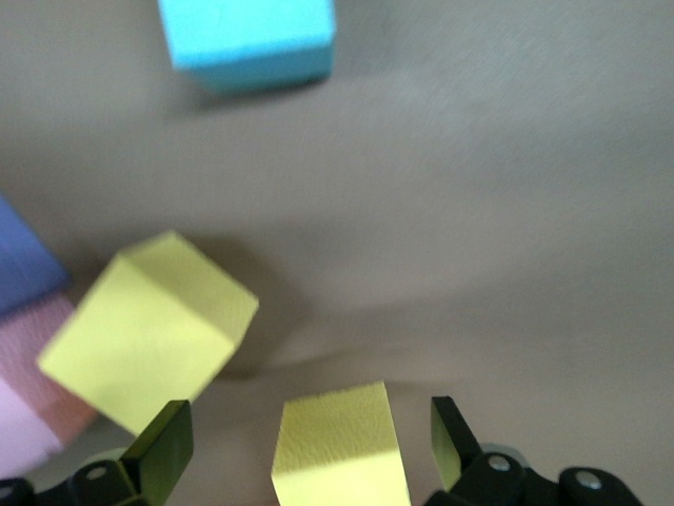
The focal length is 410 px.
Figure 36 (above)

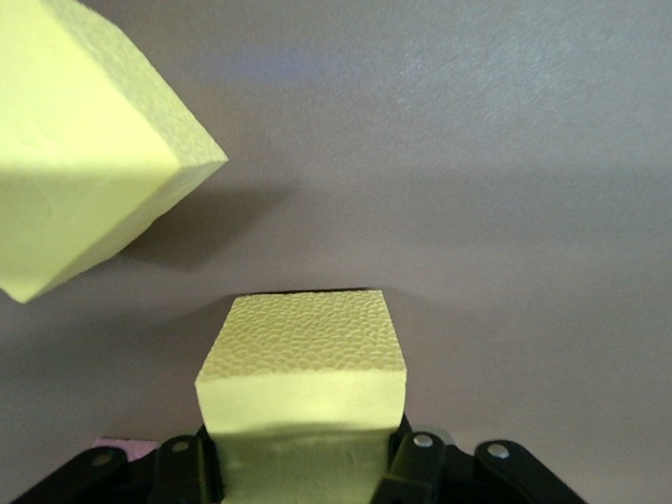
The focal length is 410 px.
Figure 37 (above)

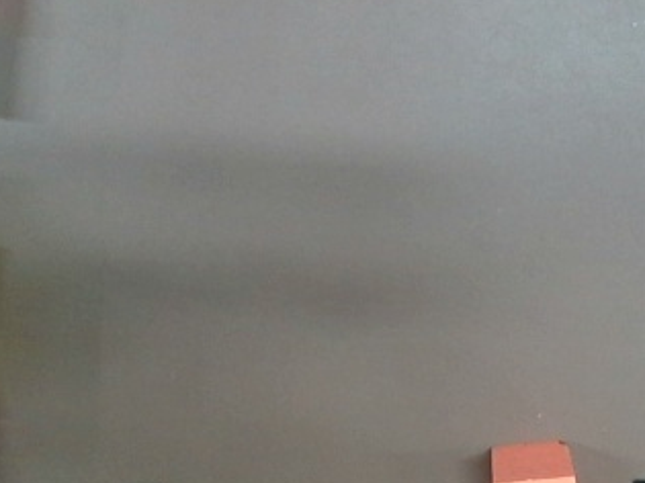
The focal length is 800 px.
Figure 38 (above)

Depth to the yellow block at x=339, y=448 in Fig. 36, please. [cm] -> It's 18.9 cm away.
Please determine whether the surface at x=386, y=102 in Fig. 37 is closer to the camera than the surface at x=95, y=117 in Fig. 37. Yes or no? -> no
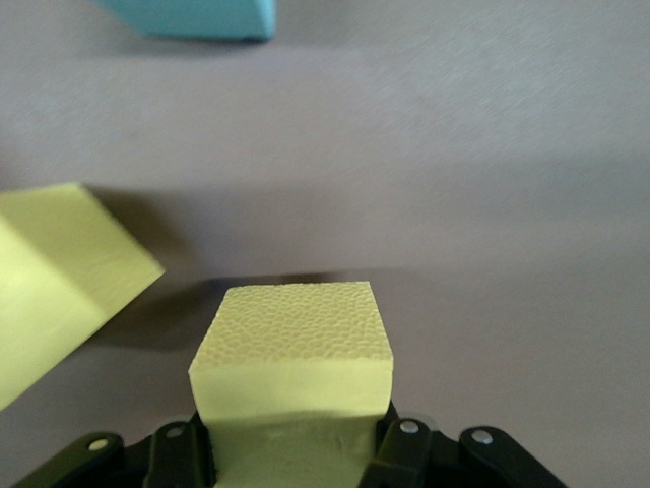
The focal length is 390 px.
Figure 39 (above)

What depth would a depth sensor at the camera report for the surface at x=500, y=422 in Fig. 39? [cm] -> 22.7 cm.
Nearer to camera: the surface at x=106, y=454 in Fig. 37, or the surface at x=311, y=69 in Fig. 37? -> the surface at x=106, y=454 in Fig. 37
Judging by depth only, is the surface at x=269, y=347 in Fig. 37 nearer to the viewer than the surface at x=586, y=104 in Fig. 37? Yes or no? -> yes
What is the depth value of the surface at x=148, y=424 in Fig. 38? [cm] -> 66.3 cm from the camera.
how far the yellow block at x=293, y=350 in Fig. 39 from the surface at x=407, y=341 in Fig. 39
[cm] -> Roughly 11.2 cm.
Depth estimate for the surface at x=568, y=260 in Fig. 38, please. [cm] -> About 57.8 cm.
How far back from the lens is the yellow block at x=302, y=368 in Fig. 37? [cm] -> 11.3 cm.
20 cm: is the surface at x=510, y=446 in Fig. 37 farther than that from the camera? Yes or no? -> no
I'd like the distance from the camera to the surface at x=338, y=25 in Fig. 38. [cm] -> That's 57.3 cm.
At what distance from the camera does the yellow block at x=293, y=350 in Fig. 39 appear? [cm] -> The depth is 11.7 cm.
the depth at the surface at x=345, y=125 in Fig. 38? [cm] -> It's about 58.7 cm away.
